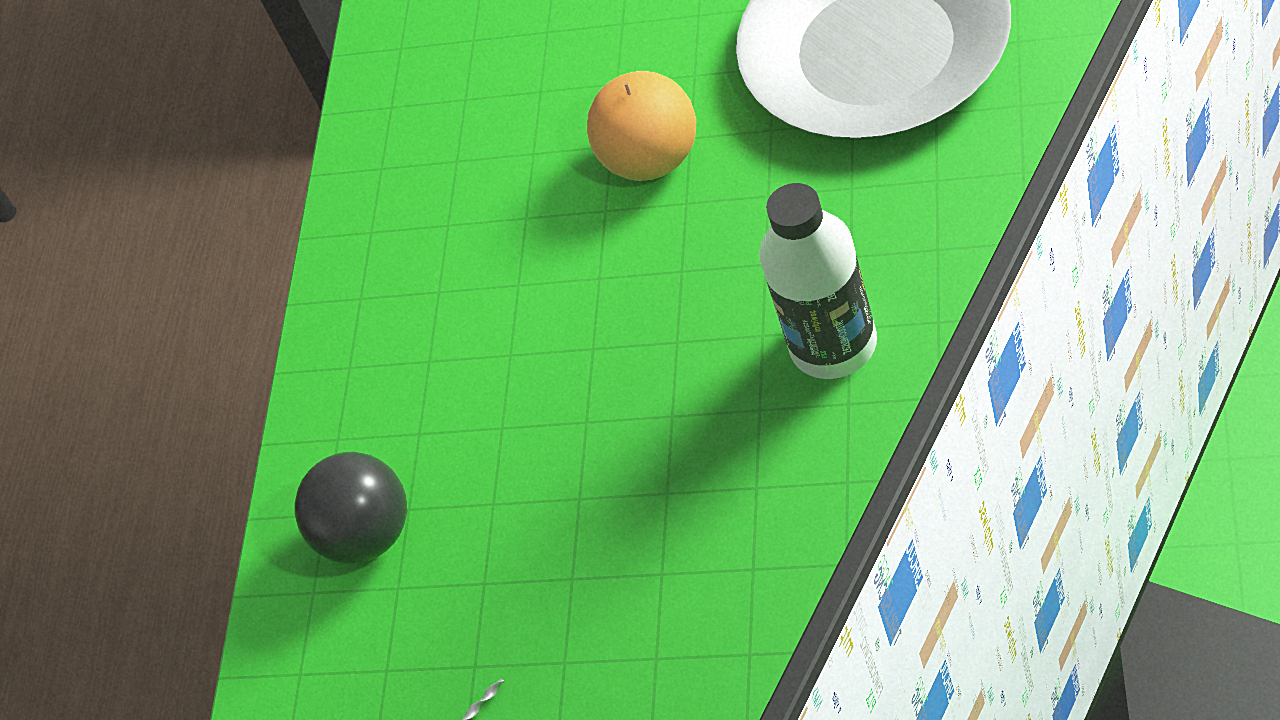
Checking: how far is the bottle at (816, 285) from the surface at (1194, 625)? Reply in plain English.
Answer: In the real scene, the bottle at (816, 285) and the surface at (1194, 625) are separated by 0.28 m, point to point.
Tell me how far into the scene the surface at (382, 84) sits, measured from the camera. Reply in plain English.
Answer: The surface at (382, 84) has a depth from the camera of 1.56 m.
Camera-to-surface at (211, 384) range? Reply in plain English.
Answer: Relative to the camera, the surface at (211, 384) sits at a depth of 2.54 m.
